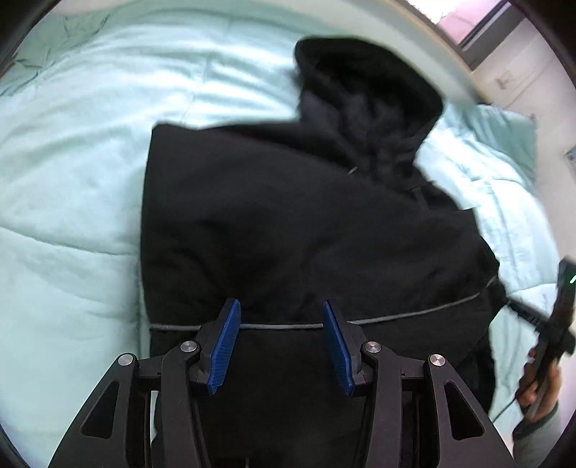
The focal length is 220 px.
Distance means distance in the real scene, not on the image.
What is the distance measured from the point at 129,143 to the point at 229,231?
127 mm

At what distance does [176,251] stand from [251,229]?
48 mm

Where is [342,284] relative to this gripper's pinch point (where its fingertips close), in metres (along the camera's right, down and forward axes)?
(0.037, -0.010, 0.012)

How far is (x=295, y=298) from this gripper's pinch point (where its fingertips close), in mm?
7

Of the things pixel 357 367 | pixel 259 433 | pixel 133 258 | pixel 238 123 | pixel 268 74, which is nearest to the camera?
pixel 357 367

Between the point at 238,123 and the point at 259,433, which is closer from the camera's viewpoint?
the point at 259,433

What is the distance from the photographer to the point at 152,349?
0.353 feet

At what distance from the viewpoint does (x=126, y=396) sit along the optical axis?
0.043 m

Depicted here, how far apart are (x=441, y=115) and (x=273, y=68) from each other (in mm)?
268

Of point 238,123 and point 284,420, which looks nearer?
point 284,420

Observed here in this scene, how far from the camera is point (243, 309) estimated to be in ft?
0.417

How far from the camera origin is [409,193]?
245 mm

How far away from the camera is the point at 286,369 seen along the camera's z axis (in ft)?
0.386

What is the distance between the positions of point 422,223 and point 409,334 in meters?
0.088

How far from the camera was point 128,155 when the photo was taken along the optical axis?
5.36 inches

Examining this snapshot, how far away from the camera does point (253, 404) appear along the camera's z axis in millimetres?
106

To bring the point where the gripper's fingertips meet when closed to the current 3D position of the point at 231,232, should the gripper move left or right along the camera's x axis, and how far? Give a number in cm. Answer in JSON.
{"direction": "left", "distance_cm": 3.2}

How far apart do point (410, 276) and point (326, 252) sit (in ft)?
0.228

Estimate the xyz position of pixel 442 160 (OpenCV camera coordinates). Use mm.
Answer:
(329, -182, 355)

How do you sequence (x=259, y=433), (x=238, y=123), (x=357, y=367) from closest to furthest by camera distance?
(x=357, y=367)
(x=259, y=433)
(x=238, y=123)

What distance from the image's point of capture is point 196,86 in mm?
184

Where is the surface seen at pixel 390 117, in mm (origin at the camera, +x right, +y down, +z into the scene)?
(149, -186, 254)

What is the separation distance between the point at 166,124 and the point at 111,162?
59 mm

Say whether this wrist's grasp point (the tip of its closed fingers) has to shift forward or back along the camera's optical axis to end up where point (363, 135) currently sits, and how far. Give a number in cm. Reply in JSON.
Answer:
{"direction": "forward", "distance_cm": 8.5}

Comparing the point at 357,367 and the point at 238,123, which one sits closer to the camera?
the point at 357,367

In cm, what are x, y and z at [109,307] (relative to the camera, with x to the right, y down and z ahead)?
(-11.5, 3.9, 10.6)

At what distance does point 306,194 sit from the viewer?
145mm
